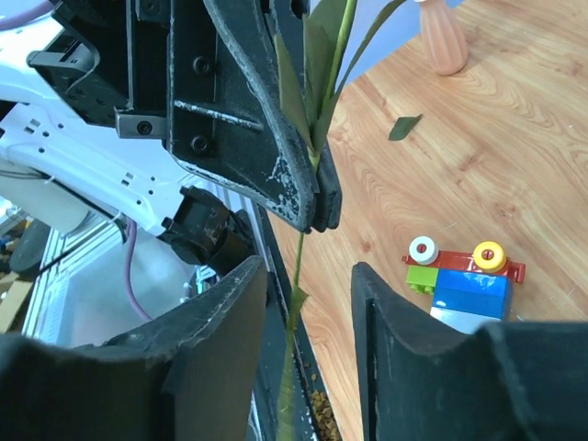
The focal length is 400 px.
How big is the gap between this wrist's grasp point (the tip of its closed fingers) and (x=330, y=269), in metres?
0.371

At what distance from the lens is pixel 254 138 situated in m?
0.132

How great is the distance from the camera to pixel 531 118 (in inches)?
18.49

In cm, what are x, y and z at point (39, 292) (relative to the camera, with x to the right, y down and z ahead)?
(-57.3, 16.3, 93.1)

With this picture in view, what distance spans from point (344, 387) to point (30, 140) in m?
0.422

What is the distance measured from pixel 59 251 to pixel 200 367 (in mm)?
1072

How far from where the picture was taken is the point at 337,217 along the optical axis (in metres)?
0.118

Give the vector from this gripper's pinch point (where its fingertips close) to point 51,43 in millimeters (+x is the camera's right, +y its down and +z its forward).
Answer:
(-167, -136, 125)

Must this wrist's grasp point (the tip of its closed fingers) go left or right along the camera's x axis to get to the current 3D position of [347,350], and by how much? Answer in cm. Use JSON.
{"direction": "right", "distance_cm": 5.6}

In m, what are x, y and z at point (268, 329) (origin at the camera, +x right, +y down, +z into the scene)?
(-0.031, 0.141, 0.514)

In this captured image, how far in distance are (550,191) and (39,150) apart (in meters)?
0.552

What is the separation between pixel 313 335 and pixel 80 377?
45.1 centimetres

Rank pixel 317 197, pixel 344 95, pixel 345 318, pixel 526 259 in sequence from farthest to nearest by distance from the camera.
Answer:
pixel 344 95, pixel 345 318, pixel 526 259, pixel 317 197

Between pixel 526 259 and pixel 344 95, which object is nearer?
pixel 526 259

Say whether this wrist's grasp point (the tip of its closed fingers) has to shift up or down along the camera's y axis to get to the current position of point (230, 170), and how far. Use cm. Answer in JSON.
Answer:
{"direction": "up", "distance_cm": 3.6}

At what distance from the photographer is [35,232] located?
1.523 metres

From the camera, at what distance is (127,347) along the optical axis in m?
0.067

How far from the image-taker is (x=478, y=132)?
1.652 ft

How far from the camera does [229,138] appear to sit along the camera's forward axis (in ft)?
0.487

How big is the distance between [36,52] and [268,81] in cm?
24.4

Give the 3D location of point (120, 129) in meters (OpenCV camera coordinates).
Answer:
(-0.069, -0.036, 0.162)

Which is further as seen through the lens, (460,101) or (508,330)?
(460,101)

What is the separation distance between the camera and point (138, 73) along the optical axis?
161 millimetres

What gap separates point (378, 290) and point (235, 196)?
627 mm

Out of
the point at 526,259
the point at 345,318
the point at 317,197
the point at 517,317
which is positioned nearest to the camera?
the point at 317,197

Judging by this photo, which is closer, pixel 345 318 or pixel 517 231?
pixel 517 231

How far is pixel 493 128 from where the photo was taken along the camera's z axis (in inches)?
19.38
